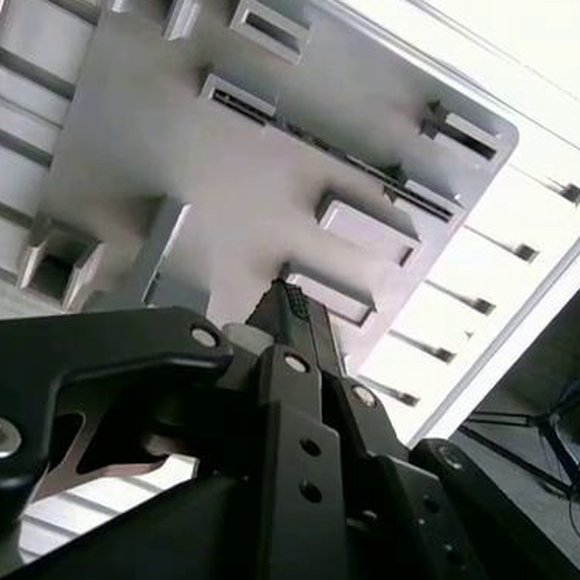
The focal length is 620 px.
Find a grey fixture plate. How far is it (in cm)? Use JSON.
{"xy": [145, 139], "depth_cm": 32.6}
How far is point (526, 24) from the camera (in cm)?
29.6
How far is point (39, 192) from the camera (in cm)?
35.1
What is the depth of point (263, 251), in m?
0.36
